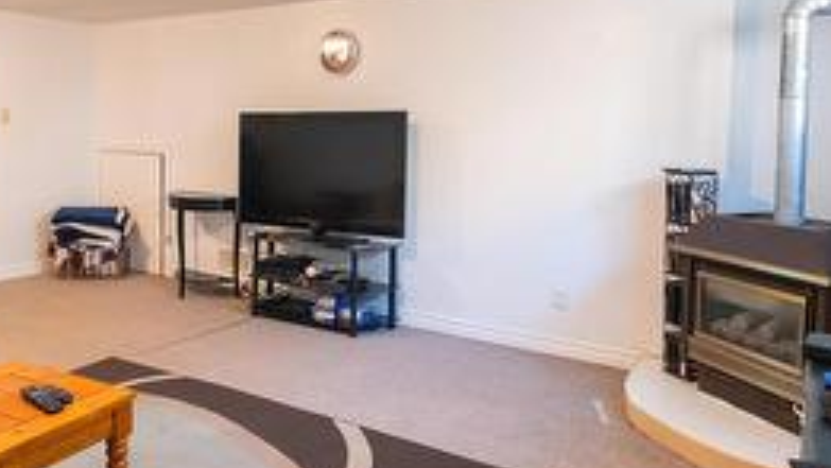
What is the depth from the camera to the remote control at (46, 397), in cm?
202.1
